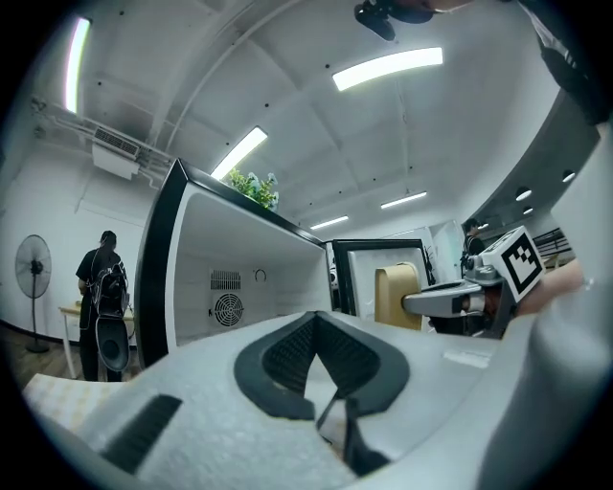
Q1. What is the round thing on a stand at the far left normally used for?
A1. It is a fan, normally used to move air and keep people cool.

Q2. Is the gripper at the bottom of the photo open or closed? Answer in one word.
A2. Open

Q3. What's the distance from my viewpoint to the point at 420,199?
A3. about 3.98 m

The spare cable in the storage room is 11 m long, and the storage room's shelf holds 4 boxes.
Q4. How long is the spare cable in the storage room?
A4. 11 m

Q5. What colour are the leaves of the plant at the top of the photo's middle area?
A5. The leaves are green.

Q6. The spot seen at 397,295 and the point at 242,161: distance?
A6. about 3.63 m

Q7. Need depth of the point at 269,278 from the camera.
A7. about 0.48 m

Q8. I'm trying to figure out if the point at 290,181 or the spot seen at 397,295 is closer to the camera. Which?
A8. the spot seen at 397,295

